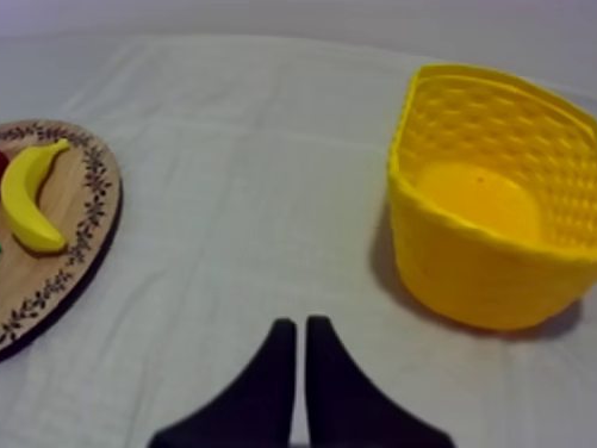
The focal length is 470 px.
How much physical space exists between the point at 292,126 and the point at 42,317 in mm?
303

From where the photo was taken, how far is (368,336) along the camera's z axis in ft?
1.01

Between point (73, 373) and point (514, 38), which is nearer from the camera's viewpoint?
point (73, 373)

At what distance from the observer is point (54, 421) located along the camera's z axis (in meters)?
0.25

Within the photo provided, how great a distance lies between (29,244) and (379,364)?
0.28 metres

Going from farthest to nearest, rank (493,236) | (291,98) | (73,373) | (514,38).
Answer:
1. (514,38)
2. (291,98)
3. (73,373)
4. (493,236)

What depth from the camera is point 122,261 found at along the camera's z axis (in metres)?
0.34

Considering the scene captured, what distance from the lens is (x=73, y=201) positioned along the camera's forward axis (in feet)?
1.21

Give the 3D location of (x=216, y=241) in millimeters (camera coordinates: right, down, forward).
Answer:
(-64, 13, 360)

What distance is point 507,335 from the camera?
12.28 inches

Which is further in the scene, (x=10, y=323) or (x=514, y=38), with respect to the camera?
(x=514, y=38)

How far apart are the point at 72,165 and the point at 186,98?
15.9cm

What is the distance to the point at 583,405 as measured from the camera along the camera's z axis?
10.65 inches

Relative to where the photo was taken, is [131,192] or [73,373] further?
[131,192]

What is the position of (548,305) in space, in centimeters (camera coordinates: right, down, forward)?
(16.5, 5.4, 27.1)

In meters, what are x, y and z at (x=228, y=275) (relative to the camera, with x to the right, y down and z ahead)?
(-0.052, 0.038, 0.338)

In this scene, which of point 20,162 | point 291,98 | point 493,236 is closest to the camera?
point 493,236

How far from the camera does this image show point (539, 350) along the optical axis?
0.30 m

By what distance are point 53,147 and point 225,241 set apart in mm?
206

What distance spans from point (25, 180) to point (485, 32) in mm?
592

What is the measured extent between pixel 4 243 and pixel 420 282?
0.34 m

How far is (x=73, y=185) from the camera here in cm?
38.3

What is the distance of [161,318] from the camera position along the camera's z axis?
30.8 centimetres
